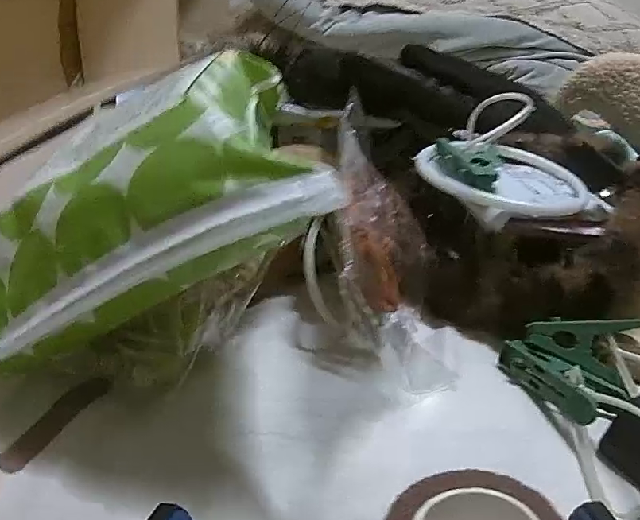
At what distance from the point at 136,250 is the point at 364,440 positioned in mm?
85

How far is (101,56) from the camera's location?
95.2 cm

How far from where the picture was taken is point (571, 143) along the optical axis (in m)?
0.239

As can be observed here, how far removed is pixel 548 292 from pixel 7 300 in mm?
187

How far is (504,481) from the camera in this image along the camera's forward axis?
0.308 feet

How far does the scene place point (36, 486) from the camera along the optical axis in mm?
112

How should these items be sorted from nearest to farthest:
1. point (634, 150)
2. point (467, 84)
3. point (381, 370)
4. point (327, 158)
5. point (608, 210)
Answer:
point (381, 370)
point (608, 210)
point (327, 158)
point (467, 84)
point (634, 150)

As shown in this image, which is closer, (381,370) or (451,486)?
(451,486)

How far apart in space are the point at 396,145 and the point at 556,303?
13.1 cm

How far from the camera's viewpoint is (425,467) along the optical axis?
5.02 inches

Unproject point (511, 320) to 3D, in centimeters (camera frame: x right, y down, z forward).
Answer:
(7.5, 2.2, 18.2)

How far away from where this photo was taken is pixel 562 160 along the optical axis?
236 millimetres

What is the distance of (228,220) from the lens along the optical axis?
0.110m

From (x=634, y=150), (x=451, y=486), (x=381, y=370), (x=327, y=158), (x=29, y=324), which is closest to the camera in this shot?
(x=451, y=486)

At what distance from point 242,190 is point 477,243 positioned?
114 mm

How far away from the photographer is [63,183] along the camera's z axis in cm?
12.5

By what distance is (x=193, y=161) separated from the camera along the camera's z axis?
0.114 meters

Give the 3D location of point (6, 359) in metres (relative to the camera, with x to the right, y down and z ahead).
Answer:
(-0.092, 0.023, 0.120)

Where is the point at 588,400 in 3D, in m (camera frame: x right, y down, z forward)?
(0.087, 0.042, 0.137)

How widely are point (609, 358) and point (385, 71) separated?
0.579ft

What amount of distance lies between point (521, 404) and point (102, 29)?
110.5cm

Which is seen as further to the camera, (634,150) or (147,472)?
(634,150)

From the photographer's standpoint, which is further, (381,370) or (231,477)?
(381,370)
